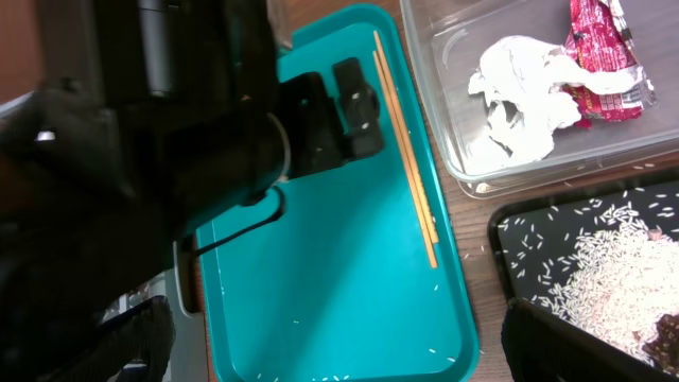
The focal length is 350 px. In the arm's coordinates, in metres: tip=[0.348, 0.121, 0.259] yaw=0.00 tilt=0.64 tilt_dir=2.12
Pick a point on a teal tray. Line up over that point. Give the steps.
Teal tray: at (333, 306)
Spot straight below the gripper: (433, 251)
Gap right in the image ≈ -0.106 m
Gap up in the image ≈ -0.062 m
Image right, in the arm's axes = (cos(yaw), sin(yaw)) = (cos(0.00), sin(0.00)) = (1.000, 0.000)
Image up, in the arm's axes = (-sin(yaw), cos(yaw)) = (0.000, 1.000)
Move = gap right × image right + gap up × image up = -0.106 × (1.000, 0.000) + (-0.062) × (0.000, 1.000) = (-0.106, -0.062) m
Goal = tip + move = (0.348, 0.121) + (-0.106, -0.062) = (0.242, 0.059) m
Distance to move = √((-0.106)² + (-0.062)²) = 0.123 m
Already lined up (within 0.02 m)? 0.123 ≥ 0.02, so no
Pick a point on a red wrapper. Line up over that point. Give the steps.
Red wrapper: at (599, 47)
Spot straight below the gripper: (433, 251)
Gap right in the image ≈ 0.139 m
Gap up in the image ≈ 0.172 m
Image right, in the arm's axes = (cos(yaw), sin(yaw)) = (cos(0.00), sin(0.00)) = (1.000, 0.000)
Image up, in the arm's axes = (-sin(yaw), cos(yaw)) = (0.000, 1.000)
Move = gap right × image right + gap up × image up = 0.139 × (1.000, 0.000) + 0.172 × (0.000, 1.000) = (0.139, 0.172) m
Goal = tip + move = (0.348, 0.121) + (0.139, 0.172) = (0.487, 0.293) m
Distance to move = √(0.139² + 0.172²) = 0.221 m
Already lined up (within 0.02 m)? 0.221 ≥ 0.02, so no
